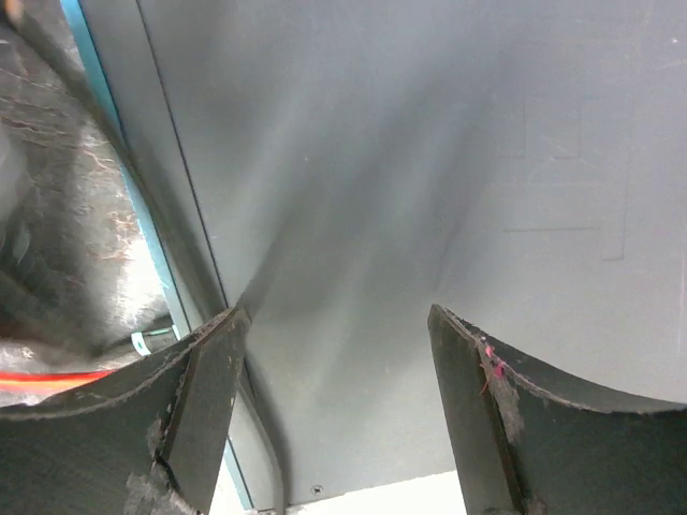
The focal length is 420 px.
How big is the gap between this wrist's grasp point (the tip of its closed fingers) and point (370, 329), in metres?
0.020

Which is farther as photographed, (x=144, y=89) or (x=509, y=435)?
(x=144, y=89)

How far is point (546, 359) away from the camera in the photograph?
6.91 inches

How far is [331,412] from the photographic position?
0.174m

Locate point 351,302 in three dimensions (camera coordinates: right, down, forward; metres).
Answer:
(0.004, 0.016, 0.157)

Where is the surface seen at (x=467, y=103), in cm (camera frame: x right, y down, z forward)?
(4.1, -5.1, 13.7)

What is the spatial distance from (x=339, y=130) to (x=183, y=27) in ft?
0.181

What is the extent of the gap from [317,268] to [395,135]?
0.175ft

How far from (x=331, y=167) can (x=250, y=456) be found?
125 mm

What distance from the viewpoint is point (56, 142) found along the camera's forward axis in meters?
0.167

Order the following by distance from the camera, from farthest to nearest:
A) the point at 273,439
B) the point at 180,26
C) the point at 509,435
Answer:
the point at 273,439
the point at 180,26
the point at 509,435

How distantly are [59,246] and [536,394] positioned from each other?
0.191 metres

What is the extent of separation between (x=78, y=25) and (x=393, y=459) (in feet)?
0.648

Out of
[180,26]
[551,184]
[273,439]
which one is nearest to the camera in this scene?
[180,26]

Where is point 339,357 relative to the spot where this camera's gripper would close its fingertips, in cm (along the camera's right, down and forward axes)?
(0.1, 1.8, 1.6)

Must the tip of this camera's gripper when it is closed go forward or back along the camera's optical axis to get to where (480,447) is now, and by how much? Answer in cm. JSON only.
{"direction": "back", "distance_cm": 5.1}

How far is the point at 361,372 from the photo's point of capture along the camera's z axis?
16.8cm

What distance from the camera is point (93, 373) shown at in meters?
0.187

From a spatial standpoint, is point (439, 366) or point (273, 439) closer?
point (439, 366)

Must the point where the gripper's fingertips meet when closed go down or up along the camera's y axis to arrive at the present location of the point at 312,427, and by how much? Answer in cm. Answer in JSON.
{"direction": "down", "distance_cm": 5.0}

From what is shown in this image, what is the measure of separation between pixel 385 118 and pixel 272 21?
0.147 feet

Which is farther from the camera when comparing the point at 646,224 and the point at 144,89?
the point at 646,224

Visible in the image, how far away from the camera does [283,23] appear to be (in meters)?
0.125

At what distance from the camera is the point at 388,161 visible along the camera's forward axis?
0.141 m

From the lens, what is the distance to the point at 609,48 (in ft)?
0.445

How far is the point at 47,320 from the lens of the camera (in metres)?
0.183

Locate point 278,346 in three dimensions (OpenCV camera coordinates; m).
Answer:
(-0.024, 0.033, 0.161)
